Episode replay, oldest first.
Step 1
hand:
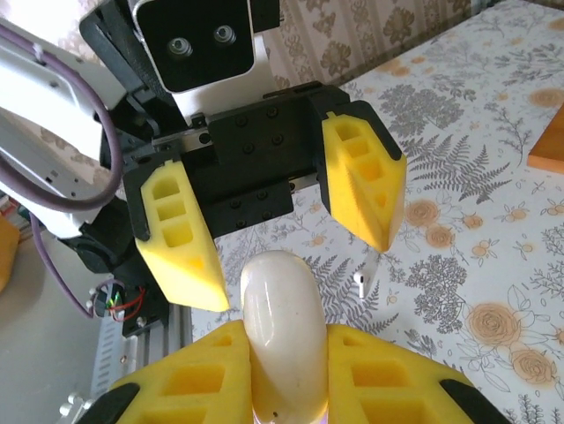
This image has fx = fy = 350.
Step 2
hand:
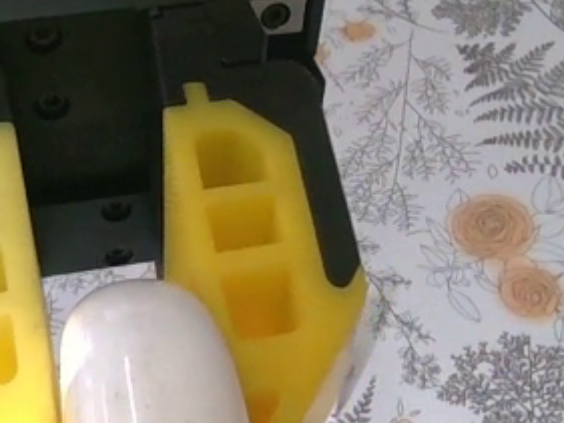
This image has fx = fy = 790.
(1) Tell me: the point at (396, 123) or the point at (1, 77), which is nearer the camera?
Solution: the point at (1, 77)
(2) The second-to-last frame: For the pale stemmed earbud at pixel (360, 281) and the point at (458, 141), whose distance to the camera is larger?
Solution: the point at (458, 141)
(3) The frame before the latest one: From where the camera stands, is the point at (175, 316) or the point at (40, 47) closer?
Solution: the point at (40, 47)
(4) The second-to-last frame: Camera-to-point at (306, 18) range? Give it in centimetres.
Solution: about 65 centimeters
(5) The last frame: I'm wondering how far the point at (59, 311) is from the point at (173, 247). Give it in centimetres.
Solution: about 32 centimeters
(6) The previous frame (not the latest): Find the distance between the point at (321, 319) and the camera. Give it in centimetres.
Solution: about 8 centimeters
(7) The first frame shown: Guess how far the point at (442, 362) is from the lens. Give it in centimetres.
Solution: about 31 centimeters
